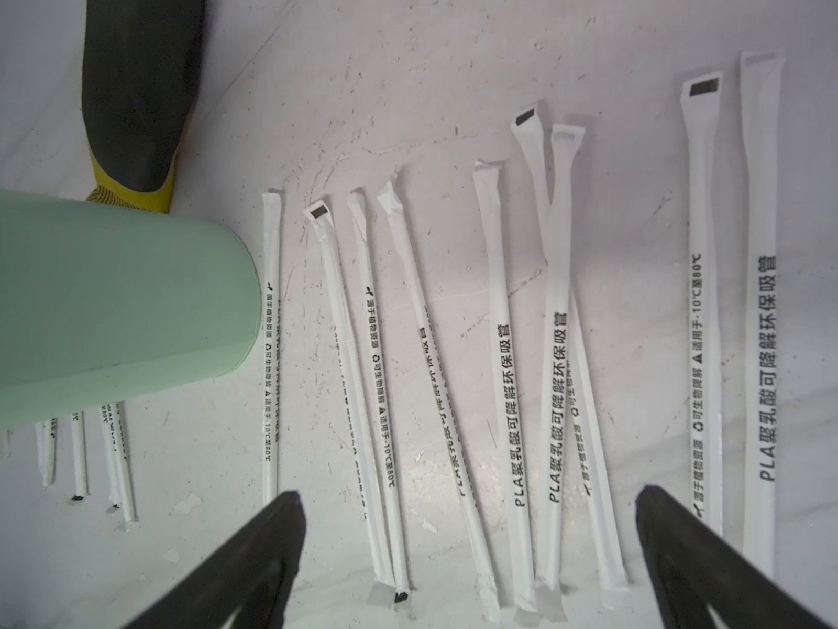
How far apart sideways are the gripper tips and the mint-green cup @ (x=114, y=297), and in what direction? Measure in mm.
Roughly 166 millimetres to the left for the mint-green cup @ (x=114, y=297).

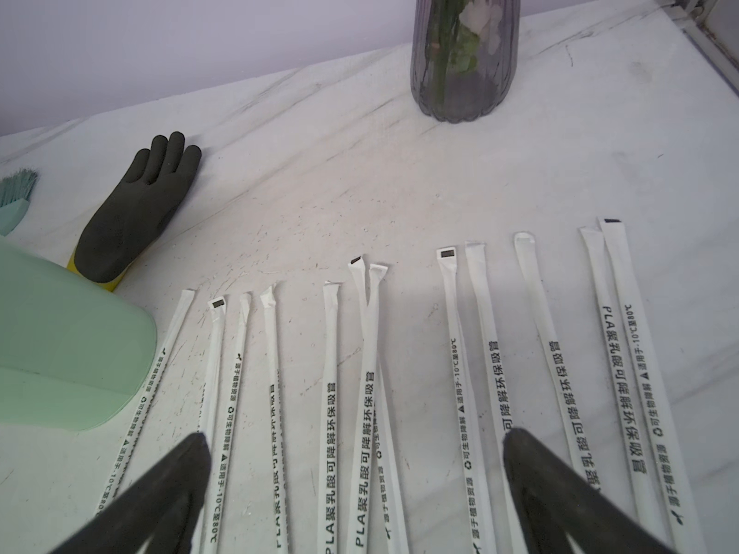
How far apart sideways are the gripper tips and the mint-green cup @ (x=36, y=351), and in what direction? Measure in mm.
Roughly 199 millimetres to the left for the mint-green cup @ (x=36, y=351).

